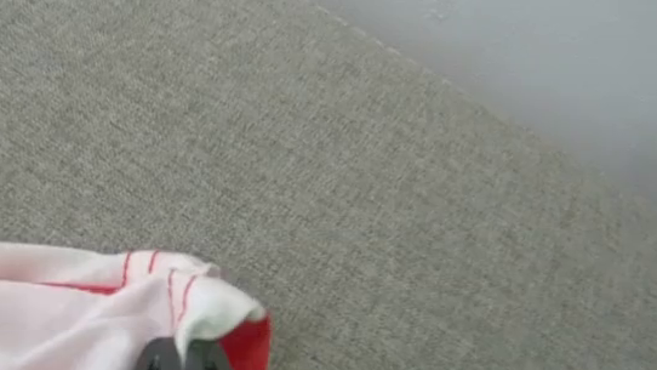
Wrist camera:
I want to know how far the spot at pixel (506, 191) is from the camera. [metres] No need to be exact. It's about 0.18 metres away.
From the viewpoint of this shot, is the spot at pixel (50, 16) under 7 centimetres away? No
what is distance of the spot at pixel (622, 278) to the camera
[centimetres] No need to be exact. Approximately 18 centimetres.
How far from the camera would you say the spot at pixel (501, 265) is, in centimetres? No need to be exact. The camera is 17 centimetres from the spot at pixel (501, 265).
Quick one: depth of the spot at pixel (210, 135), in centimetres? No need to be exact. Approximately 16 centimetres.
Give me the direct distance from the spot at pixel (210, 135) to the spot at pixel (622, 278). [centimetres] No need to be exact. Around 12 centimetres, point to point.
